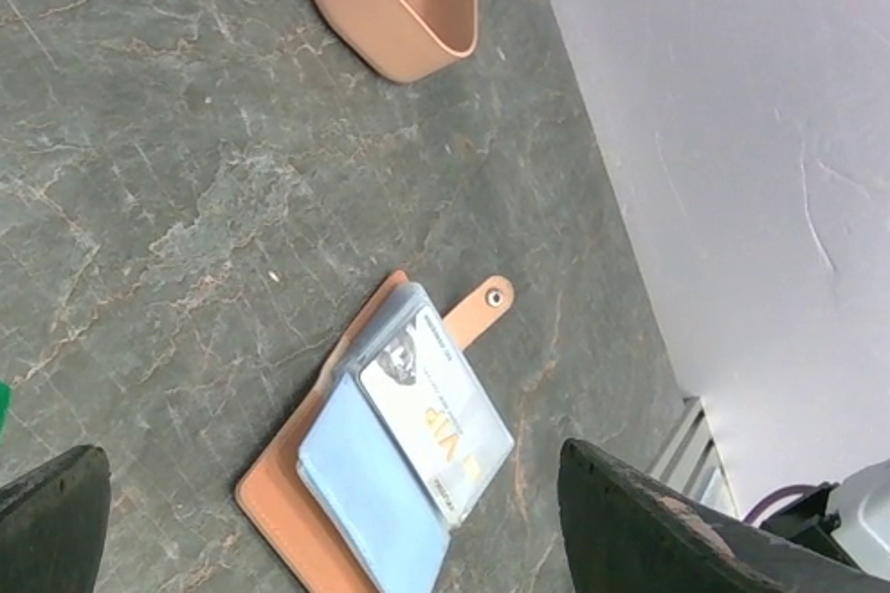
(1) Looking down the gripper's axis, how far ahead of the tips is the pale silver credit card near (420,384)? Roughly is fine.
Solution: About 13 centimetres
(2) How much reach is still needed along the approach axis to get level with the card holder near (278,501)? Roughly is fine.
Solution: About 6 centimetres
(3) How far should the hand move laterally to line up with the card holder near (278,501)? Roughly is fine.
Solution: 2 centimetres left
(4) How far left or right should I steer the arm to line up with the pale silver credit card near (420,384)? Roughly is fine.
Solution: 4 centimetres right
